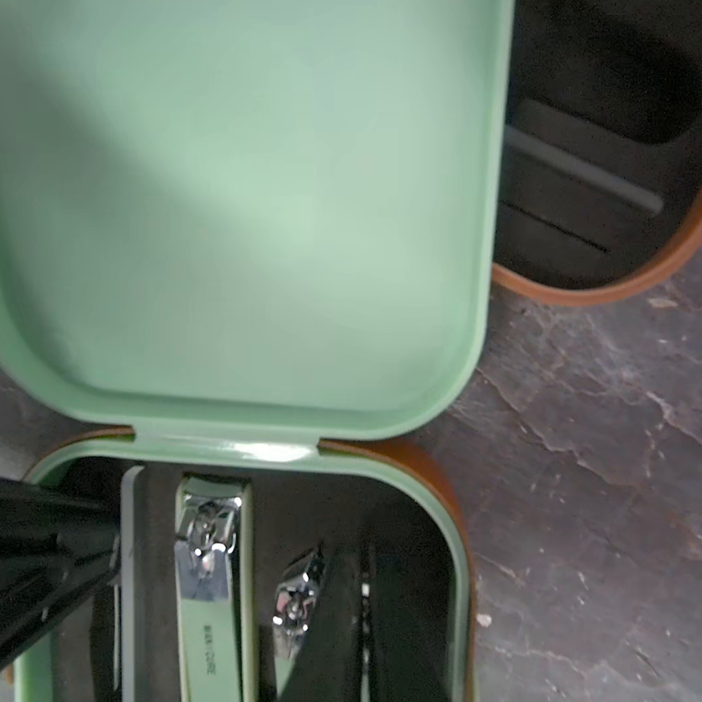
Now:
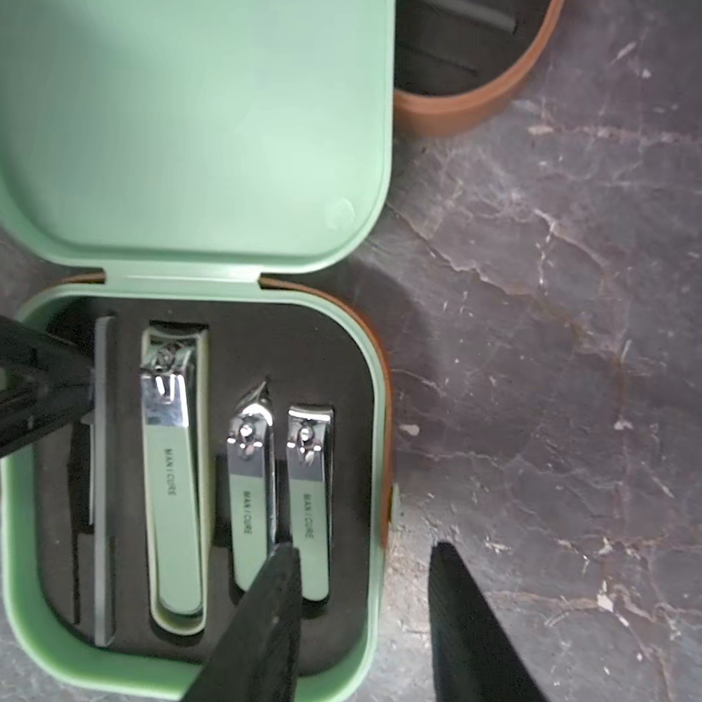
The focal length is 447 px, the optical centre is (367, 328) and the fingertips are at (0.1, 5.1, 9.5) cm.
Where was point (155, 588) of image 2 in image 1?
out of view
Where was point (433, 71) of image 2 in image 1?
[553, 242]
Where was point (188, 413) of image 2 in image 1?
[230, 581]
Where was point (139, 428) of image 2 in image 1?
[172, 597]
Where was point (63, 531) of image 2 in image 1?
out of view
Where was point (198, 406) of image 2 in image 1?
[241, 571]
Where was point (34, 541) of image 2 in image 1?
out of view
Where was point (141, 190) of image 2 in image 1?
[181, 335]
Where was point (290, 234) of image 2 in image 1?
[358, 395]
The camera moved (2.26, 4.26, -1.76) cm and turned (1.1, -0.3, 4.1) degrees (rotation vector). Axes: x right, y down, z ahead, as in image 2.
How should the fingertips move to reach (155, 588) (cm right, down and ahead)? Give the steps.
In image 1: out of view, so can't triangulate
Estimated depth ≈ 13.1 cm
Right of the camera ≈ -6.2 cm
Down from the camera ≈ 7.1 cm
From the fingertips = (right, down, depth) − fingertips = (-6.2, 7.1, 13.1) − (0.1, 5.1, 9.5) = (-6.3, 2.0, 3.6) cm
Between the fingers? no
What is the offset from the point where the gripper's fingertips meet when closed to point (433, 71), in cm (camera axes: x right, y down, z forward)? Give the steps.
In image 1: (553, 242)
Lens distortion: small
With the camera's turn undone = (553, 242) rotated by (-1.1, 0.3, -4.1) degrees = (549, 238)
Parallax in y = 238 − 71 = 167 px
Pixels from centre = 238 − 328 = -90 px
Depth = (focal length × move down − pixels from centre × move ahead) ÷ parallax = (447 × 4.26 − (-90) × (-1.76)) ÷ 167 = (1904.22 − 158.4) ÷ 167 = 1745.82 ÷ 167 = 10.5 cm
Right of the camera ≈ 1.6 cm
Down from the camera ≈ -5.7 cm
From the fingertips = (right, down, depth) − fingertips = (1.6, -5.7, 10.5) − (0.1, 5.1, 9.5) = (1.5, -10.8, 1.0) cm
Between the fingers? no
